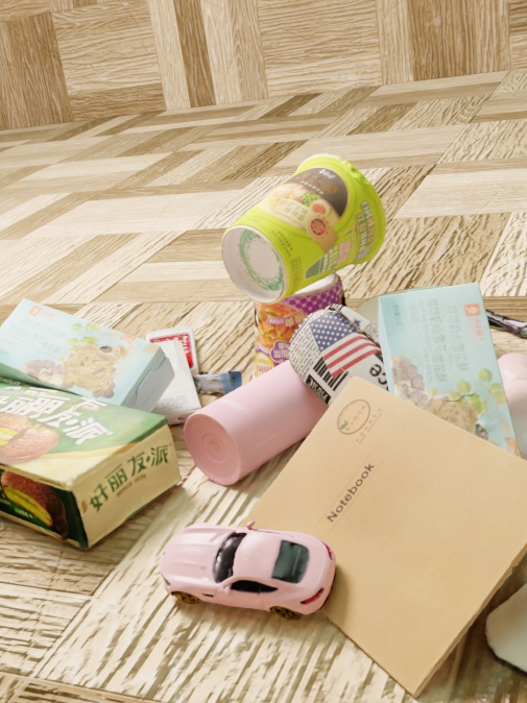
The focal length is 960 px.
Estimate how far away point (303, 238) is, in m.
0.815
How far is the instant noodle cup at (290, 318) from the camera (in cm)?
93.4
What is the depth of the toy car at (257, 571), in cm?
62.4
